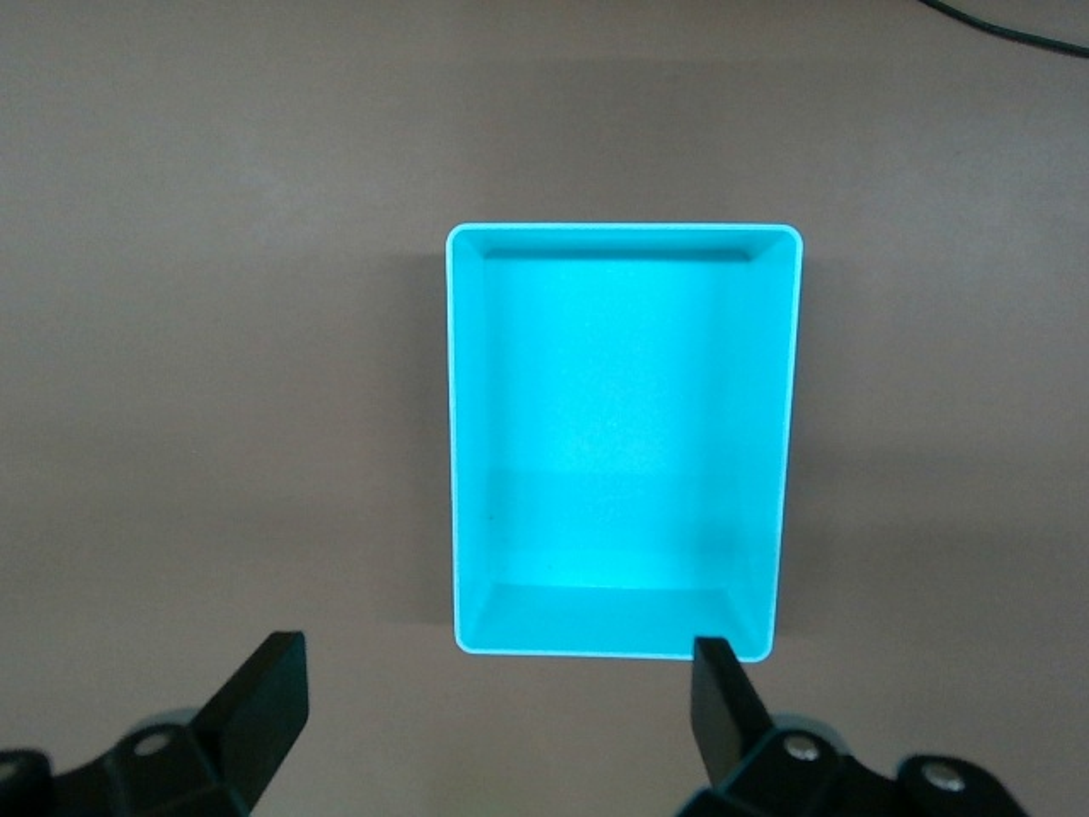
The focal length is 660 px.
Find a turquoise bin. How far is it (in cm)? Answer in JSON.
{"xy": [621, 353], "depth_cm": 55.5}
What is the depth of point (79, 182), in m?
0.557
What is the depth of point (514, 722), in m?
0.627
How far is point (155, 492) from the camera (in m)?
0.605
